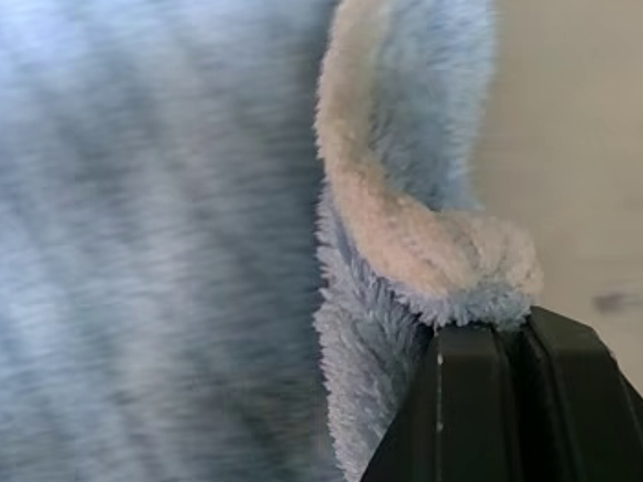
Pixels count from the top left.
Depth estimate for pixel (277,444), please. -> 9.9 centimetres
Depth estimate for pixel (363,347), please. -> 9.0 centimetres
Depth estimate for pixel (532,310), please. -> 8.7 centimetres
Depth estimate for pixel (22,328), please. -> 10.8 centimetres
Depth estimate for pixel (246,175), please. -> 10.7 centimetres
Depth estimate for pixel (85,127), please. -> 11.6 centimetres
